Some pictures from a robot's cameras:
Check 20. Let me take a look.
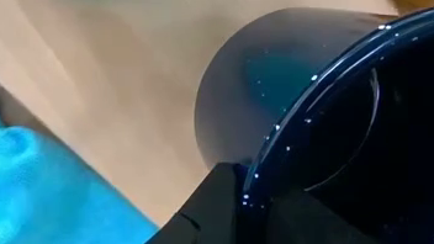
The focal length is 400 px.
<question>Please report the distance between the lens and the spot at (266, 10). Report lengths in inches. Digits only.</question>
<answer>8.9</answer>
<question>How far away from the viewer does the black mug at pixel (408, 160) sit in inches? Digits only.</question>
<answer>6.0</answer>
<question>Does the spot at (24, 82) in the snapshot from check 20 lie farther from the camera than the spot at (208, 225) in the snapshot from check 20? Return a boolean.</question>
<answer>True</answer>
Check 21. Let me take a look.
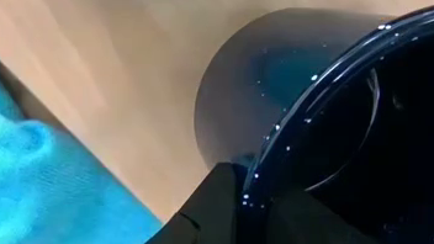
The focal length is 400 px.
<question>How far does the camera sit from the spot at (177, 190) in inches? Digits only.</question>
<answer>8.8</answer>
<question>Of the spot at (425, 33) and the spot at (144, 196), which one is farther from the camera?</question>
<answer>spot at (144, 196)</answer>
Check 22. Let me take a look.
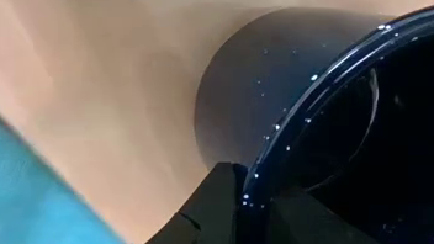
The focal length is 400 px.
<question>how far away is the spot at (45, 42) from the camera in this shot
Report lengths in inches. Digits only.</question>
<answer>6.1</answer>
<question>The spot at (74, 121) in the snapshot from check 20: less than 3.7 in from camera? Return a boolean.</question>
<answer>False</answer>
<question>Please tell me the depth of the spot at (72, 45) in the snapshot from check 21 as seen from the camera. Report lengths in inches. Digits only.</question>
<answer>7.7</answer>
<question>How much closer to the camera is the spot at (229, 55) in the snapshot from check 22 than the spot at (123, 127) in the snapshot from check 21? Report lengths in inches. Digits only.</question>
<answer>2.1</answer>
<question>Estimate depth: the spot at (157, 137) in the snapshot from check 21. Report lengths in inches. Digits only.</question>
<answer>8.4</answer>
